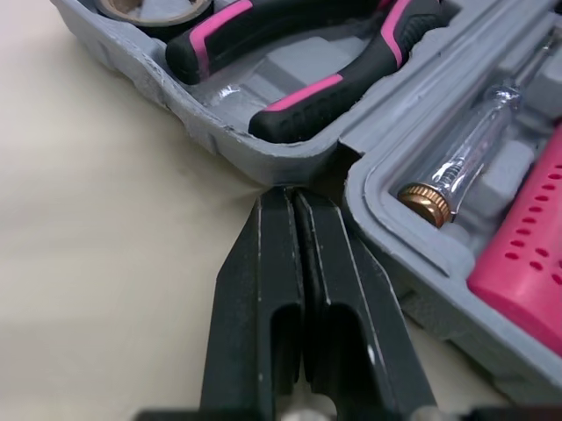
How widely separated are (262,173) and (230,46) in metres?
0.047

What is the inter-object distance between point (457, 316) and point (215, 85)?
94 millimetres

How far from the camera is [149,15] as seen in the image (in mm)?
113

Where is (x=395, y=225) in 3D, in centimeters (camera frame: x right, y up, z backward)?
(2.4, -0.3, -7.3)

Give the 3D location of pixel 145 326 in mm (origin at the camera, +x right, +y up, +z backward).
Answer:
(-33, -29, -84)

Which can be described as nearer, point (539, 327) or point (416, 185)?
point (539, 327)

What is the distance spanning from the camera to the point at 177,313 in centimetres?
8.5

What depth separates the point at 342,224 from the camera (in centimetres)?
7.3

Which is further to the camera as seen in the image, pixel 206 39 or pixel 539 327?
pixel 206 39

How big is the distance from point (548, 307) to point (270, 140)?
0.071 m

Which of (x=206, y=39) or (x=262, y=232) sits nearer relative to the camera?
(x=262, y=232)

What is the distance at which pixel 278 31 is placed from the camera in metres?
0.121

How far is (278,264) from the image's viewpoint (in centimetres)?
6.1

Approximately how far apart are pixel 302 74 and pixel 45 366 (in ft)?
0.356

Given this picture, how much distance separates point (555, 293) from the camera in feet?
0.228

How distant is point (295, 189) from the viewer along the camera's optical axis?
0.089 m

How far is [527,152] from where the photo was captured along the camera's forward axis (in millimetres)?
106

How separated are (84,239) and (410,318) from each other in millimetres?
89

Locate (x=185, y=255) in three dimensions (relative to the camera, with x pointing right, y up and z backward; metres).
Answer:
(-0.025, -0.012, -0.092)

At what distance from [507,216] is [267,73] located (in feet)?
0.280

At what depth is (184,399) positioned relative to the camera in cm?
7.5
